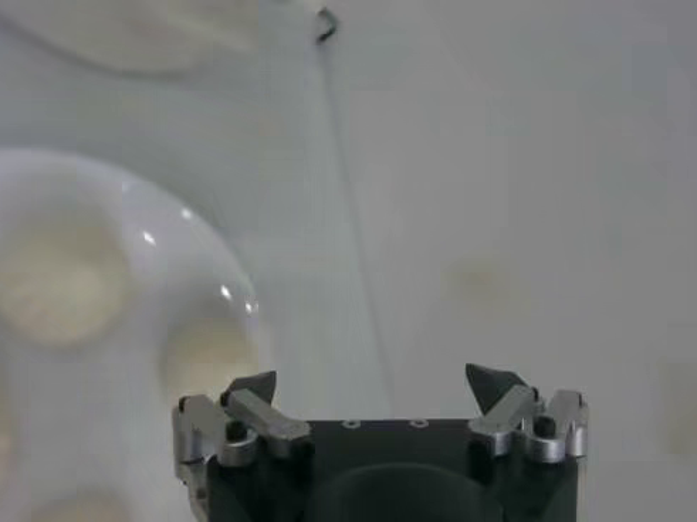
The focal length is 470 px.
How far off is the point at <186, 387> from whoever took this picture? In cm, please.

I'd estimate 36.1 cm.

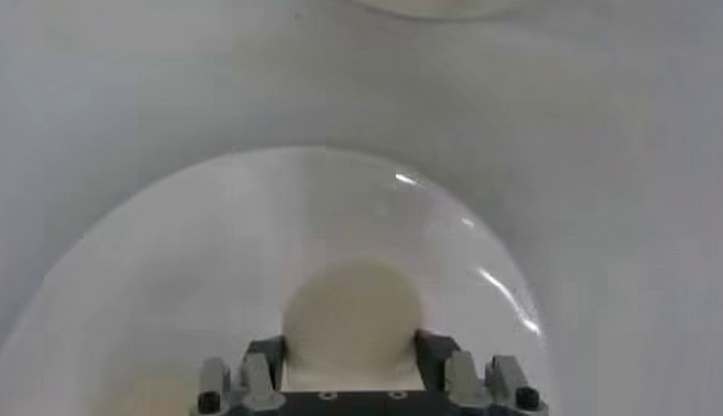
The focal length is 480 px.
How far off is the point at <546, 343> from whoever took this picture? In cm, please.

I'd estimate 32.7 cm.

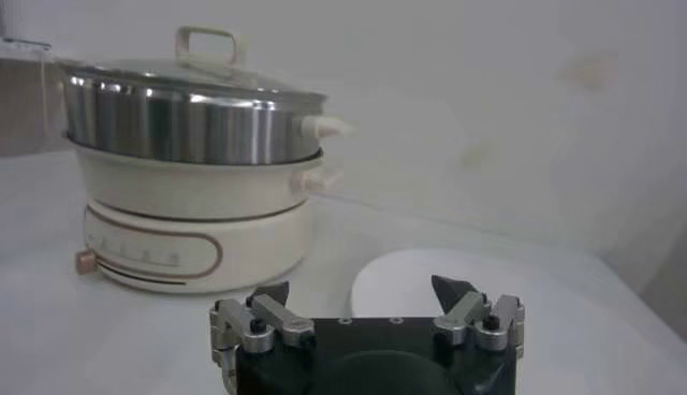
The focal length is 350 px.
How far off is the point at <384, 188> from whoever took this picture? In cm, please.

I'd estimate 74.1 cm.

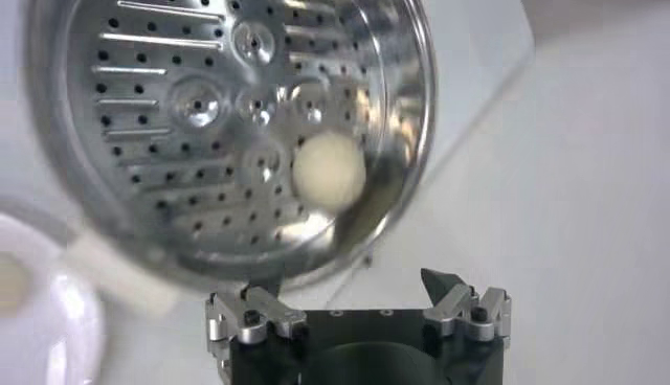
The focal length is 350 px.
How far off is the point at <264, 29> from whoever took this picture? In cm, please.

I'd estimate 30.2 cm.

